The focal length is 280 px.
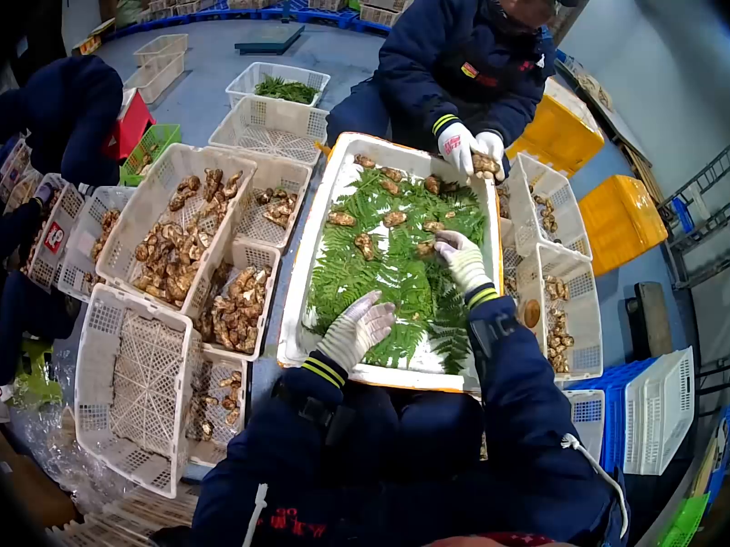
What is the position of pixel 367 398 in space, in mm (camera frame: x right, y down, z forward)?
(2, 216, 449)

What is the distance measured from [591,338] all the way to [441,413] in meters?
0.797

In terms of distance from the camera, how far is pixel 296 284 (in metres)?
0.503

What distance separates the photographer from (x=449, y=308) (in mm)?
655

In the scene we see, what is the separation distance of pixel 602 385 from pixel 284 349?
4.112ft

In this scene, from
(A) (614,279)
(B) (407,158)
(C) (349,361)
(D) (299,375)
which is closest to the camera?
(D) (299,375)

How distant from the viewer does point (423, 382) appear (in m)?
0.483

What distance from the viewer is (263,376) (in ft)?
2.769

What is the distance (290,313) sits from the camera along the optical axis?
1.591 feet

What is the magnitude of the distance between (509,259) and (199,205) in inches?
51.36

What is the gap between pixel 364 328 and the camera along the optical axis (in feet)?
1.632

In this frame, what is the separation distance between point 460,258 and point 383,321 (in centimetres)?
18.8

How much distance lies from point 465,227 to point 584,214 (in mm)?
1076

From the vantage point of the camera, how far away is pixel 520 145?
1.173m

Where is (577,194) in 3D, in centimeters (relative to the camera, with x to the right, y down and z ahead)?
(119.8, -44.8, 119.7)

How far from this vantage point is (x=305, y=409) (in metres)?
0.366

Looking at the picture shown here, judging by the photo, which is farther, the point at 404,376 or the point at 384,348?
the point at 384,348

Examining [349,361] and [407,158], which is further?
[407,158]

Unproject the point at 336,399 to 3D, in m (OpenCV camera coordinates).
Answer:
(-0.046, 0.197, 0.404)

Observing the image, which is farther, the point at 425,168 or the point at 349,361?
the point at 425,168

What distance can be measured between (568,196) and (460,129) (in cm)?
90.4

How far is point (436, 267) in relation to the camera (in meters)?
0.677

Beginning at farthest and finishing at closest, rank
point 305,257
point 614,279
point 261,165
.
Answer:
1. point 614,279
2. point 261,165
3. point 305,257
